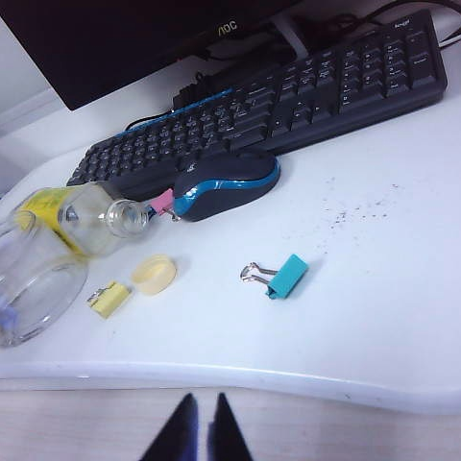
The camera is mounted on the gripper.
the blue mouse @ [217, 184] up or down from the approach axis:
down
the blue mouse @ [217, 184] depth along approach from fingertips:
24.9 cm
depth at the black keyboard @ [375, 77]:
36.4 cm
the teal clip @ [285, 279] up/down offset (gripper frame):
down: 7.1 cm
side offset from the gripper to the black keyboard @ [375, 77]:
right: 10.6 cm
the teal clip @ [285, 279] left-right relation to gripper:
right
